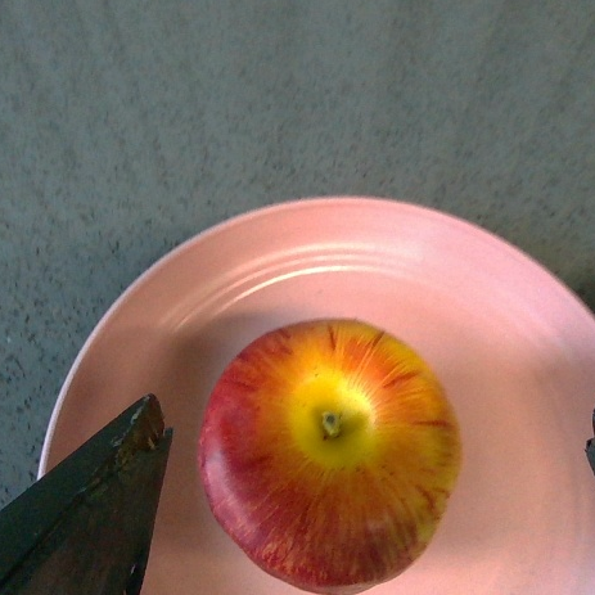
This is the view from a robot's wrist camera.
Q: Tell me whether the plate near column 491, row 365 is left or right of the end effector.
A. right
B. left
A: A.
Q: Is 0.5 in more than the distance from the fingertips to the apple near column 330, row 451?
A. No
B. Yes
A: A.
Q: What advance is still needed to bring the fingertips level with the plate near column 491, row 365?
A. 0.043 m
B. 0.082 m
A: B.
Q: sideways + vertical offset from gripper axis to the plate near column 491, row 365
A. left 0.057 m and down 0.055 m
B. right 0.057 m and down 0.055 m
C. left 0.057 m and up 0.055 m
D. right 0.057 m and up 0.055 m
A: B.
